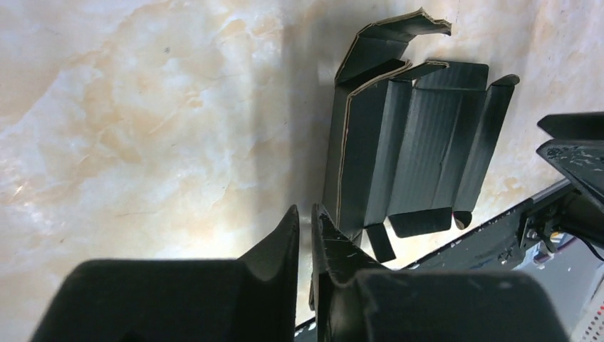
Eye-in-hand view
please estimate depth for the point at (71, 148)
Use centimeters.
14.9 centimeters
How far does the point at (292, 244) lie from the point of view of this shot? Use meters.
0.097 meters
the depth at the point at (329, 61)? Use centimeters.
19.6 centimeters
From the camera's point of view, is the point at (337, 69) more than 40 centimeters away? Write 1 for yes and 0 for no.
0
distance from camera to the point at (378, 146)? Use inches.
9.3 inches
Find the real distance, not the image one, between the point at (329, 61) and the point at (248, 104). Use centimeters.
5.9 centimeters
